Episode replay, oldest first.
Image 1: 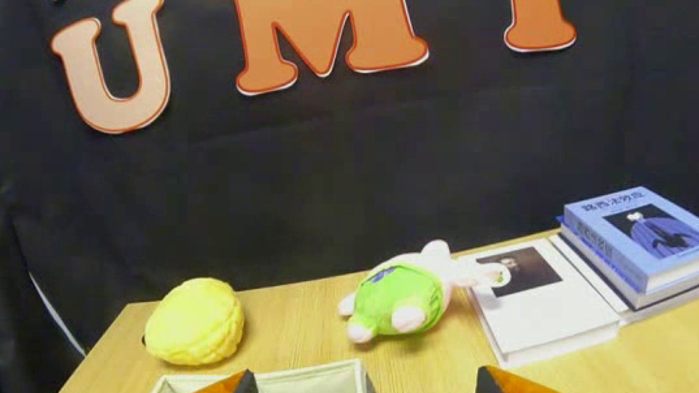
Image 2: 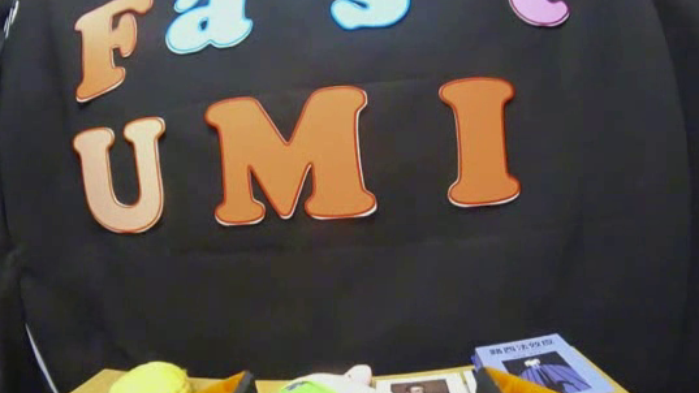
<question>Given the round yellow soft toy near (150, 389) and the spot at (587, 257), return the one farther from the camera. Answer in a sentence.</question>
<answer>That's the spot at (587, 257).</answer>
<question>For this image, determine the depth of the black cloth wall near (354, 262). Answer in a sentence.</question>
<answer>I'd say 88.2 cm.</answer>
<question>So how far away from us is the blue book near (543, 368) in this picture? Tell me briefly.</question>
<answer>Somewhere near 53.5 cm.</answer>
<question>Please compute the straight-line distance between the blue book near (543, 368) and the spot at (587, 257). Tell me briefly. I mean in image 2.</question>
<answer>Roughly 41.7 cm in a straight line.</answer>
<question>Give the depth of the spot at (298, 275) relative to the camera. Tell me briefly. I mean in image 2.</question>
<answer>About 89.2 cm from the camera.</answer>
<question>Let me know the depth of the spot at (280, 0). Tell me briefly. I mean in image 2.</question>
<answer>Close to 88.3 cm.</answer>
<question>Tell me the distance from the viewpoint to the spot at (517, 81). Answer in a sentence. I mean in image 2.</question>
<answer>I'd say 84.9 cm.</answer>
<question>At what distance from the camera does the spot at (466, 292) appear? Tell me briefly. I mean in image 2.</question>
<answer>Estimated at 86.5 cm.</answer>
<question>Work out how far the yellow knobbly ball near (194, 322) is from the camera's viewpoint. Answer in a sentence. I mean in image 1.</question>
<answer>That's 54.3 cm.</answer>
